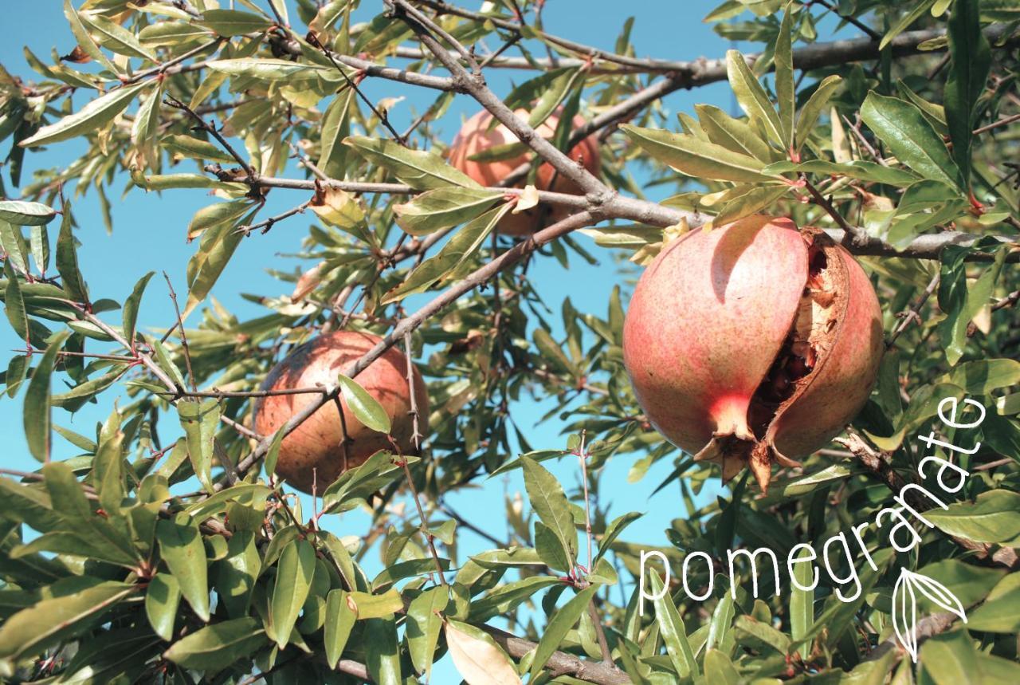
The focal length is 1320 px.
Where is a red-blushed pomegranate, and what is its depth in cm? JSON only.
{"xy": [752, 343], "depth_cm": 48.7}
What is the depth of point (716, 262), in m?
0.501
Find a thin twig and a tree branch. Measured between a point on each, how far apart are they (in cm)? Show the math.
Thin twig: pixel (419, 509), depth: about 51.8 cm
Tree branch: pixel (423, 316), depth: about 61.5 cm
Offset across the image: about 7.8 cm
Depth offset = 61.5 - 51.8 = 9.7 cm
Straight-line distance = sqrt(offset across the image^2 + depth offset^2) = sqrt(7.8^2 + 9.7^2) = 12.4 cm
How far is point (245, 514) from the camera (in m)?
0.487
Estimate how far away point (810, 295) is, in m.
0.511
